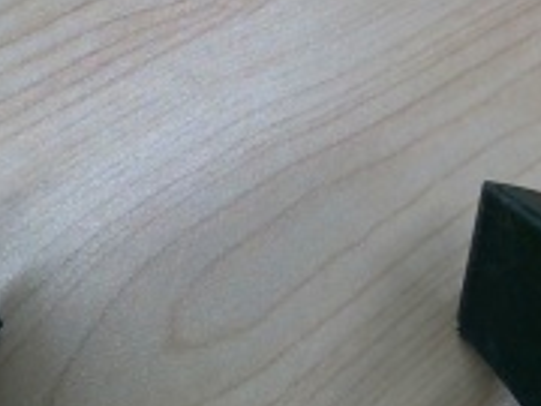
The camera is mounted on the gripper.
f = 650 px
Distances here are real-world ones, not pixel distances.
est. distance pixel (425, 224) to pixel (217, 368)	44 mm
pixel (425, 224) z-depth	115 mm
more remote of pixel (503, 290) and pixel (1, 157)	pixel (1, 157)
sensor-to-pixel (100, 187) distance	110 mm
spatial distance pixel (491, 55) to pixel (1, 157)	95 mm
